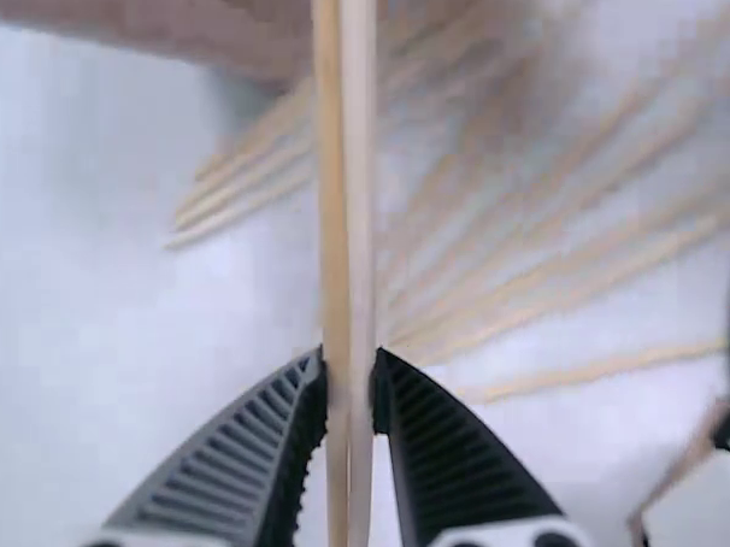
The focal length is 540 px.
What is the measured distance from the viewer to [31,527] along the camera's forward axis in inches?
15.06

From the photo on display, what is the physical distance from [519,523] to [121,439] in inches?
12.14

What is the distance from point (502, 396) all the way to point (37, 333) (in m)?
0.278

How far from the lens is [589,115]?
206 mm

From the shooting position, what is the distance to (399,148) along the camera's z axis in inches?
9.13

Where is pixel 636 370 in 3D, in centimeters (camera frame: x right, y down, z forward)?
(10.9, 3.9, 21.9)

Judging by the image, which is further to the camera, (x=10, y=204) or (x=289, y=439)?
(x=10, y=204)

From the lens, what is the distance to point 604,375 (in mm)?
224

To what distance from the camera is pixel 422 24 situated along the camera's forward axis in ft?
0.713

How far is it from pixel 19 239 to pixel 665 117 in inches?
13.31

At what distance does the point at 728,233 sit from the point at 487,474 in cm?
16.3

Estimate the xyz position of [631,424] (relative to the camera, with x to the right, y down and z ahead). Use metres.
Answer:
(0.110, 0.062, 0.224)

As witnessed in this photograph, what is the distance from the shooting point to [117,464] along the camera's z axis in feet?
1.103

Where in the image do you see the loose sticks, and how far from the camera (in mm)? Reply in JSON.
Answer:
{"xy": [555, 301], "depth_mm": 224}

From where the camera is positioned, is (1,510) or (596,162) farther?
(1,510)

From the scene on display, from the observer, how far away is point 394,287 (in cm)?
24.5

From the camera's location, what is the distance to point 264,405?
0.349 feet

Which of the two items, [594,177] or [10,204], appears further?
[10,204]
